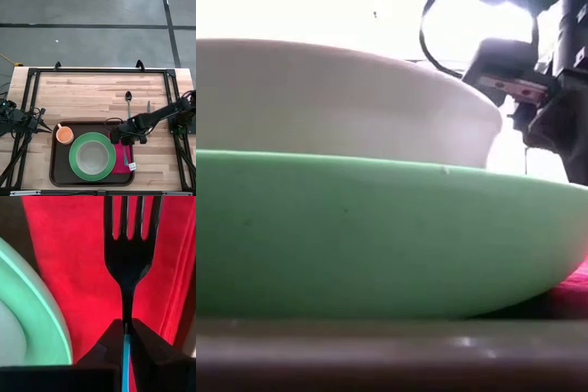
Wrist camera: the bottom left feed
From the camera, how far is the napkin @ [75, 265]? Report lengths in centimeters.
14.6 cm.
From the camera, how far is the blue-handled fork @ [129, 255]? Report lengths in centimeters.
9.2 cm.
From the camera, how far is the spot at pixel [130, 281]? Report lengths in centimeters.
9.6 cm.
From the camera, how far is the spot at pixel [170, 218]? Report lengths in centimeters.
10.2 cm.
From the camera, how far is the spot at pixel [76, 294]? Report lengths in centimeters.
16.2 cm.
